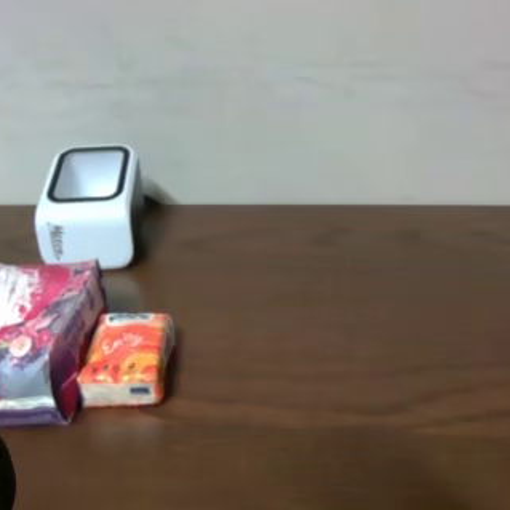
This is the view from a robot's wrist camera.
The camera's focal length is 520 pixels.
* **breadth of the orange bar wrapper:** 52 millimetres.
